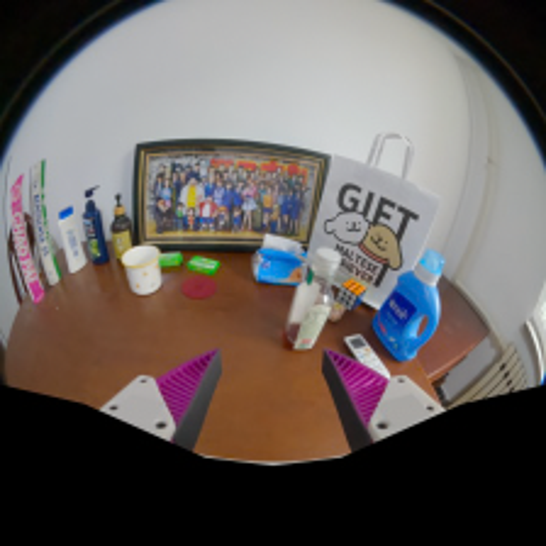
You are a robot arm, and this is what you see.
So how far away from us is the blue container near (281, 257) in this picture, in millimetres?
about 537 millimetres
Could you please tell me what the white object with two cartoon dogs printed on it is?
It is a gift bag with a handle.
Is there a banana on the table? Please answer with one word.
No
The spot at pixel (227, 96) closer than the blue detergent jug near (413, 313)? Answer yes or no.
no
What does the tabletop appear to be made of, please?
Brown wood
Tell me how far into the scene the table near (232, 342) sits, measured from the camera. (in millimetres)
about 390 millimetres
The framed group photograph near (232, 188) or the white cup near (142, 269), farther from camera?
the framed group photograph
